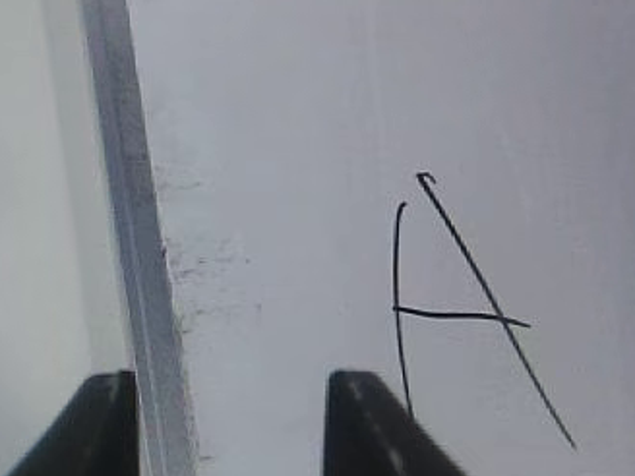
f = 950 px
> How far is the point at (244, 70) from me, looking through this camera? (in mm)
371 mm
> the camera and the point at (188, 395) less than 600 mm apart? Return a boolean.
true
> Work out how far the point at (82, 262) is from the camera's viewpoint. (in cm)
35.6 cm
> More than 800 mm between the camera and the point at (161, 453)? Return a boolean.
false
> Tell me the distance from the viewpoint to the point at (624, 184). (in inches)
15.6 in
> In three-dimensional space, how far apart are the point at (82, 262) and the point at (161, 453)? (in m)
0.078 m
